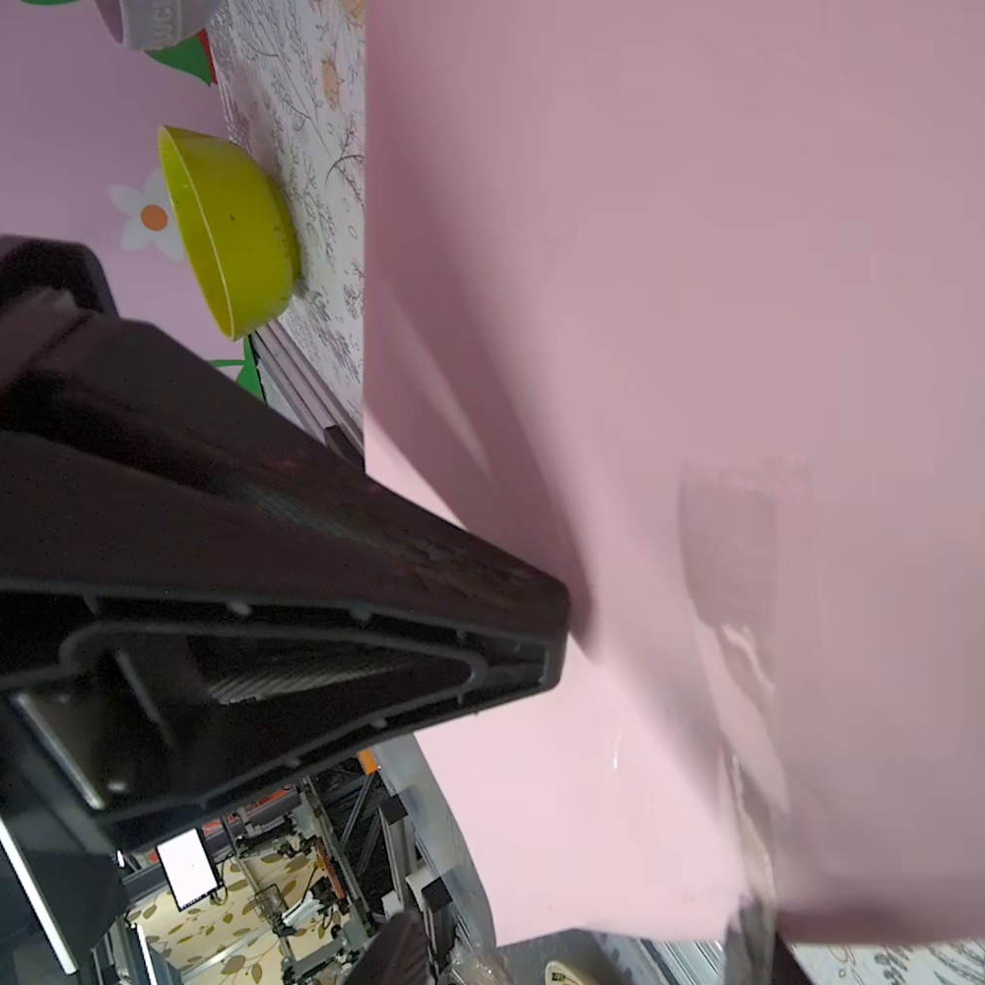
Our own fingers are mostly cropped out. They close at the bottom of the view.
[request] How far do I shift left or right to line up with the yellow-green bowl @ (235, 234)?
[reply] left by 7.5 inches
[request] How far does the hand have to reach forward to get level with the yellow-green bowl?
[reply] 14.4 inches
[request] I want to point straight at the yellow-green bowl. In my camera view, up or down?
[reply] up
